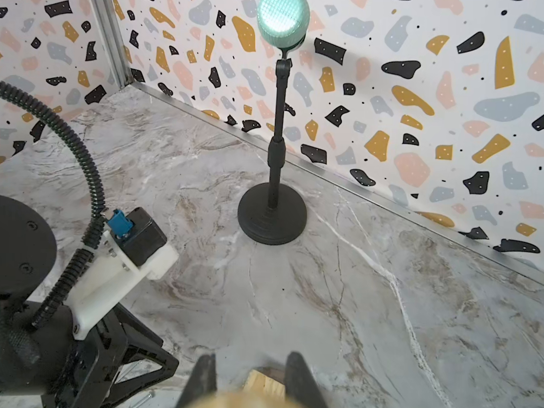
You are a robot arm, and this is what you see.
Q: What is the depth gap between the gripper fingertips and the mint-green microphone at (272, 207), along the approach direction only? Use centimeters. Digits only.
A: 39.7
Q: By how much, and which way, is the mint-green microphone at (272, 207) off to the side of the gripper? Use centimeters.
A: right 3.1
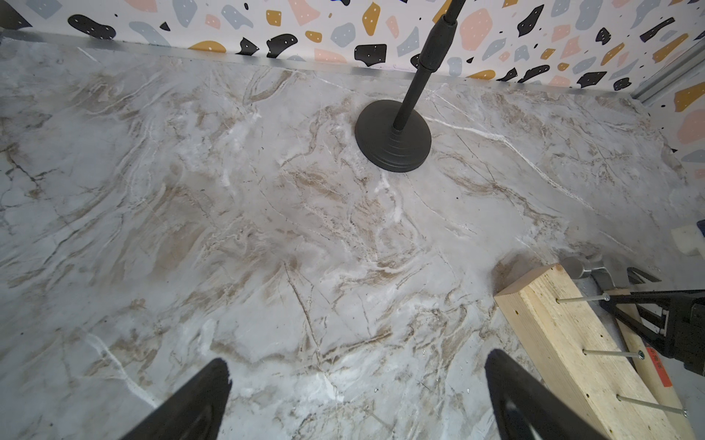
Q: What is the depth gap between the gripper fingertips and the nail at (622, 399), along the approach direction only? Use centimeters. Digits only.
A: 8.8
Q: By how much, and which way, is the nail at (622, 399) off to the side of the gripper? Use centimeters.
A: right 27.9
